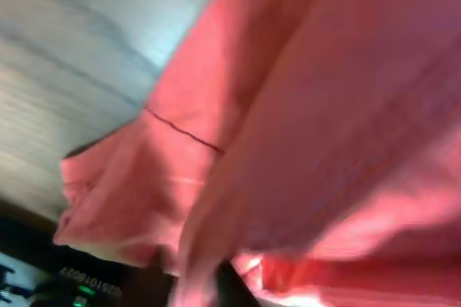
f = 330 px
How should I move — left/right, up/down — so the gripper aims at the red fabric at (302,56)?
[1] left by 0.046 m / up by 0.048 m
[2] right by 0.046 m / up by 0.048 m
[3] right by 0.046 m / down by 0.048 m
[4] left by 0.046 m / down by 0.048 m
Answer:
[2]
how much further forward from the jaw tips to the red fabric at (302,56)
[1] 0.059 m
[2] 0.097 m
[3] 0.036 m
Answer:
[1]
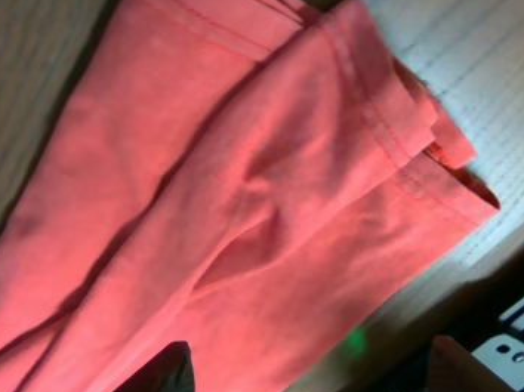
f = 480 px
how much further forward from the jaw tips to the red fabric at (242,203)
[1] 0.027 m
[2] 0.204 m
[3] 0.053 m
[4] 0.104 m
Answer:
[4]
